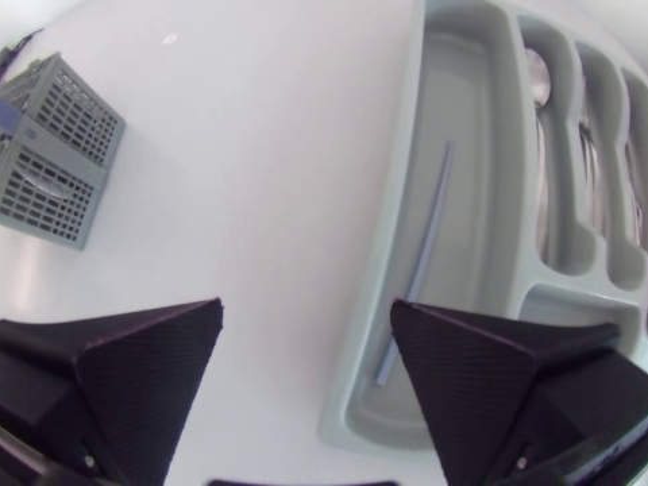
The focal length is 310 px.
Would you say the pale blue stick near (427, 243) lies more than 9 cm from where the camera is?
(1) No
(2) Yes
(2)
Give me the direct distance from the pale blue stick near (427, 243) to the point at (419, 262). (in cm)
1.4 cm
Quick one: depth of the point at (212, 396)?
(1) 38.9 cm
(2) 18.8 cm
(2)
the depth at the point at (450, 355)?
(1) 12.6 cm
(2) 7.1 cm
(2)
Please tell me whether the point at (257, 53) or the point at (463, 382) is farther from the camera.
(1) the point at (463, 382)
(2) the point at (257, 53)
(2)
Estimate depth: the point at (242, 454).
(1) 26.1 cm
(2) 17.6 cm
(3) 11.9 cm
(2)
